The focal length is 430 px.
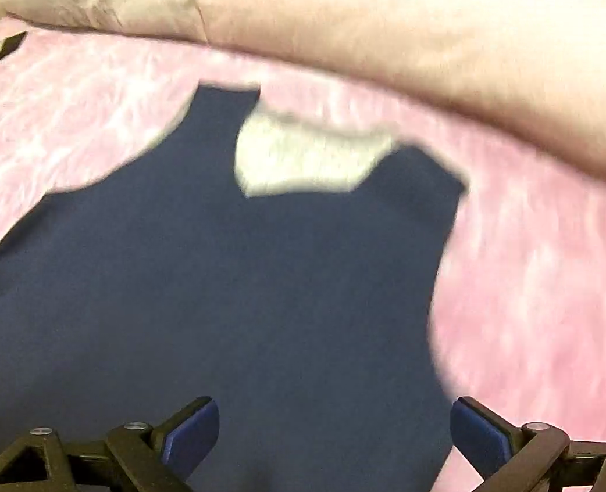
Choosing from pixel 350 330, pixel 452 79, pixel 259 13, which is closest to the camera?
pixel 350 330

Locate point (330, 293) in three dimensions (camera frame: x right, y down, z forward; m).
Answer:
(0.021, 0.037, 0.343)

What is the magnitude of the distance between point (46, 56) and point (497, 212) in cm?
83.3

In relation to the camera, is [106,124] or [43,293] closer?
[43,293]

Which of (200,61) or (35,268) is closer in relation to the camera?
(35,268)

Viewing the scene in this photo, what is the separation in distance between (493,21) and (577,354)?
37.9 cm

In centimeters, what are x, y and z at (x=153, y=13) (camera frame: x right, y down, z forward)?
(-24.4, -38.1, 60.1)

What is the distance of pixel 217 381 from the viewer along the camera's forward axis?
305mm

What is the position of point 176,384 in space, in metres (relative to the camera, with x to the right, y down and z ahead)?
(-0.097, 0.102, 0.305)

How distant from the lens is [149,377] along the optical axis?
0.310 metres

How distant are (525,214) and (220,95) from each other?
381 millimetres

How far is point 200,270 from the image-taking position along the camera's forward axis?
36.6 cm

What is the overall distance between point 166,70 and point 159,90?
53 mm

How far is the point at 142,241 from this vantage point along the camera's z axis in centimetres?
39.0

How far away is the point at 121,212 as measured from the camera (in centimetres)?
41.6

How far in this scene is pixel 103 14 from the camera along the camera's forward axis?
65.1 centimetres

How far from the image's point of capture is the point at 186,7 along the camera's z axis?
57.2 centimetres

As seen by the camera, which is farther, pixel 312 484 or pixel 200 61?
pixel 200 61

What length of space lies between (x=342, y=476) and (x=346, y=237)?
0.198 m

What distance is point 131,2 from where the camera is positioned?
2.030 feet

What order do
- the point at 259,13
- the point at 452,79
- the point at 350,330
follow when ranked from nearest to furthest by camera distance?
the point at 350,330
the point at 452,79
the point at 259,13

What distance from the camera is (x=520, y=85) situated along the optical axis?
0.390 metres

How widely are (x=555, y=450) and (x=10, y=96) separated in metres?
0.855
